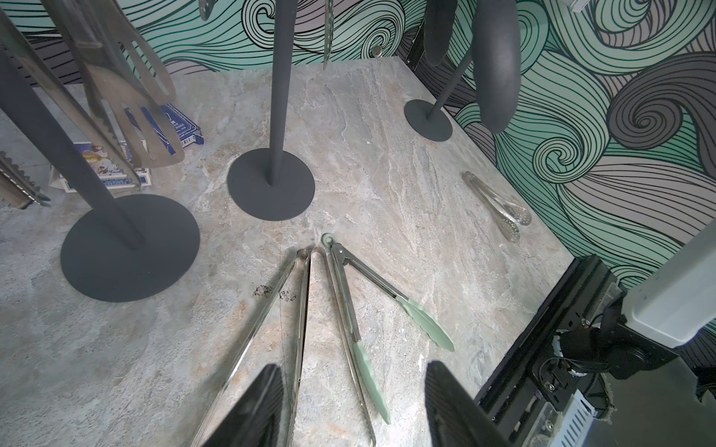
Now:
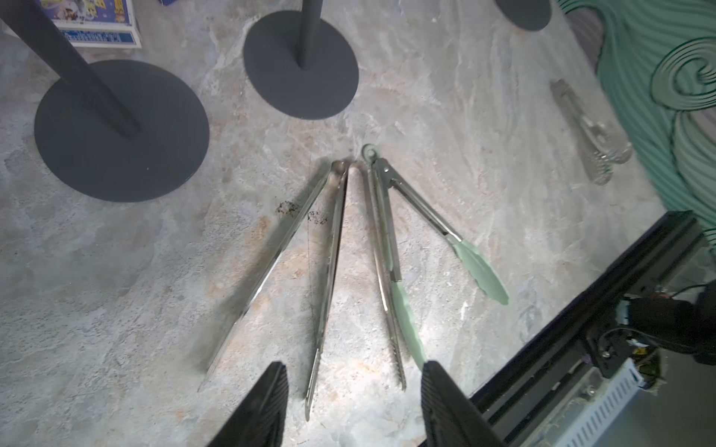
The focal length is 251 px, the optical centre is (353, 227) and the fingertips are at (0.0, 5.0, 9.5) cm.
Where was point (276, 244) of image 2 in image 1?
[253, 322]
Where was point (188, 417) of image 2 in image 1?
out of view
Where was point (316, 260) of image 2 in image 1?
[288, 332]
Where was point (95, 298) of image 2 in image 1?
[92, 390]
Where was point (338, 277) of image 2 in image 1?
[308, 345]
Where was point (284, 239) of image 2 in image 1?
[259, 317]
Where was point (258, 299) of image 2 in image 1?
[237, 373]
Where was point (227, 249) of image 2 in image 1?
[211, 331]
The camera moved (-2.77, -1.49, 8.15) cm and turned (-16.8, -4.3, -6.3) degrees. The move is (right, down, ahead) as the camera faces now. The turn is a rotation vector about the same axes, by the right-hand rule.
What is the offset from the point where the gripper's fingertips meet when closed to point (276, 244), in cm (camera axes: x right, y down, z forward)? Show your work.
In image 1: (253, 322)
Lens distortion: small, but non-square pixels can throw off triangulation
Estimated depth ≈ 27.3 cm
Right of the camera ≈ -8.3 cm
Down from the camera ≈ 1.6 cm
Offset = (right, down, depth) − fingertips = (-8.3, 1.6, 27.3) − (0.0, 5.0, 9.5) = (-8.3, -3.4, 17.8) cm
Between the fingers? no
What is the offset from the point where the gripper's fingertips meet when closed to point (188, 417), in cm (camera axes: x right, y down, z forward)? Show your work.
In image 1: out of view, so can't triangulate
Estimated depth ≈ 22.6 cm
Right of the camera ≈ -14.9 cm
Down from the camera ≈ 16.0 cm
Offset = (right, down, depth) − fingertips = (-14.9, 16.0, 22.6) − (0.0, 5.0, 9.5) = (-14.9, 11.0, 13.1) cm
Between the fingers? no
